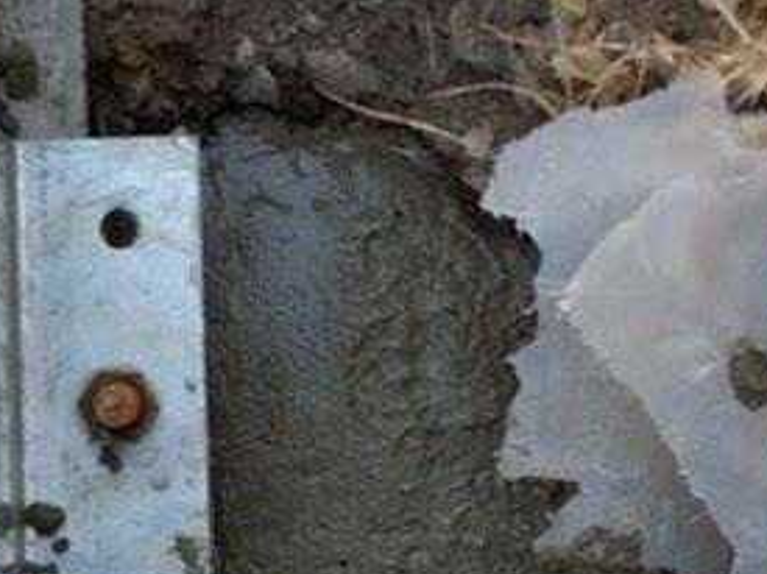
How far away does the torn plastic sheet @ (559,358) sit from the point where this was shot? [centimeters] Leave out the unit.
79.4
